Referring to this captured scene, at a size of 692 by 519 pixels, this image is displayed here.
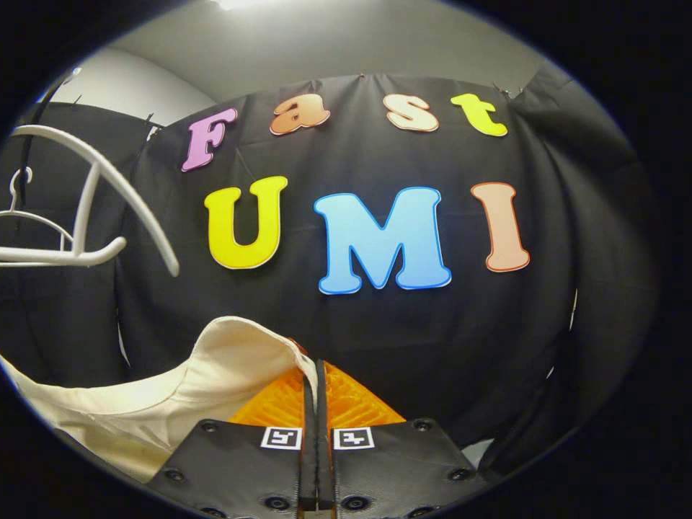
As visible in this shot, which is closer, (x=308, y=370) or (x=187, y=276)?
(x=308, y=370)

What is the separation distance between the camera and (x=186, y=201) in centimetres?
68.1

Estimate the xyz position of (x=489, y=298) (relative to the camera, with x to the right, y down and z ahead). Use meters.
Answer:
(0.413, 0.121, 0.563)

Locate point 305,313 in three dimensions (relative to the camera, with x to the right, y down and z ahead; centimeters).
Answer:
(-11.1, 17.2, 62.0)

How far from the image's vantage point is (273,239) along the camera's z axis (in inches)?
25.02

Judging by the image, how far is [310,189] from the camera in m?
0.635

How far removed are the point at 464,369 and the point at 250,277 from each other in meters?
0.732

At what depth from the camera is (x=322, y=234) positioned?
623 millimetres

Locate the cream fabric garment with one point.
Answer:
(178, 389)

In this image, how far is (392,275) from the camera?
596mm

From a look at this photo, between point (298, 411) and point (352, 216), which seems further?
point (352, 216)

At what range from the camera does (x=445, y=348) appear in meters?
0.579

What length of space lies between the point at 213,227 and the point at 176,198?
25.9 cm

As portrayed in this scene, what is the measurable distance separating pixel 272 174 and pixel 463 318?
2.427 ft

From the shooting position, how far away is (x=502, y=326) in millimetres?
554

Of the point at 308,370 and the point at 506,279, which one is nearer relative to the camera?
the point at 308,370

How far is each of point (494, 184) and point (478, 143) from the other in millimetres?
181

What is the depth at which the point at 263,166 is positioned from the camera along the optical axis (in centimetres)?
65.9
